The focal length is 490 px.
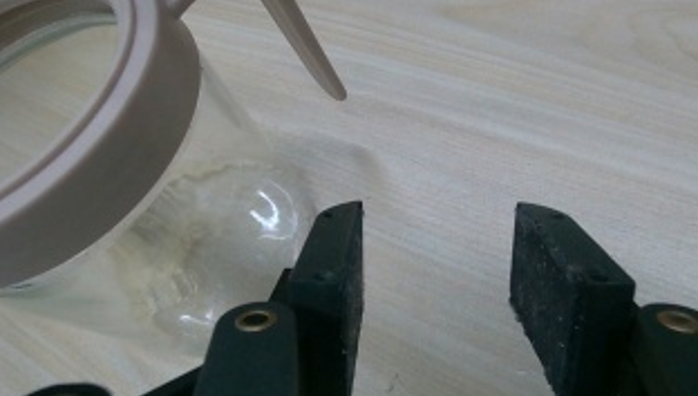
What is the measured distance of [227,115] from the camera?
216 millimetres

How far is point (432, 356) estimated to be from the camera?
145 mm

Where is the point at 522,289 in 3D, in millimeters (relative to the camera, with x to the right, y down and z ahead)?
(38, 20, 102)

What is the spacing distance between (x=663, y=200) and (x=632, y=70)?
5.4cm

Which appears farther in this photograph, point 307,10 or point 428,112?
point 307,10

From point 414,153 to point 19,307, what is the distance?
165 millimetres

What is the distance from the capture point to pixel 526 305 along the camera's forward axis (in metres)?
0.096

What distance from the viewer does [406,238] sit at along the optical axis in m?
0.166

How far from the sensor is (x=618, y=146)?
159 millimetres

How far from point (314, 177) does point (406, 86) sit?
0.174ft

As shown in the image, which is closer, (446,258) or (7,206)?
(7,206)

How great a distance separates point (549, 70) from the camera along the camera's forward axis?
0.181 m

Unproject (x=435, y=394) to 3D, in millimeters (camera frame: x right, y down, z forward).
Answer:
(26, 58, 140)

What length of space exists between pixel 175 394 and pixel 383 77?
160 millimetres

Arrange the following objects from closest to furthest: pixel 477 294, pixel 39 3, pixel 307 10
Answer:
pixel 39 3 < pixel 477 294 < pixel 307 10

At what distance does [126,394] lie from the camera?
6.69 inches

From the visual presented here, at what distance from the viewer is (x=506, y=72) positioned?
7.33 inches

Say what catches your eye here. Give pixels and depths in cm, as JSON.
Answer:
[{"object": "jar", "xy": [68, 166], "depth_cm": 8.9}]
